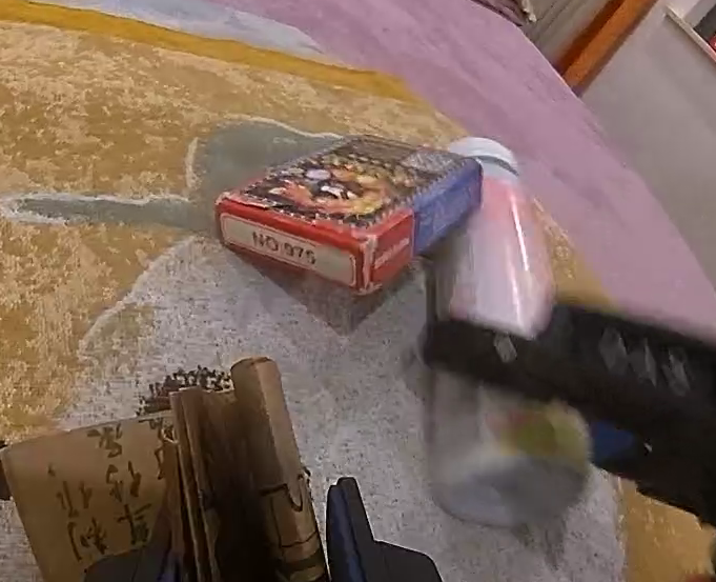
Input: Give me the depth of the spot at (x=702, y=378). Report lengths in centimeters.
Output: around 12.6 cm
Input: What's the range from the camera to the spot at (x=320, y=273)? Report lengths in centimeters.
Output: around 20.1 cm
Input: how about the spot at (x=576, y=13), is it farther than 110 cm from the camera
(Y/N)
Output: Y
Input: What's the additional depth of the spot at (x=174, y=187) compared with the spot at (x=114, y=297)? Report lengths in centimeters.
Output: around 3.9 cm
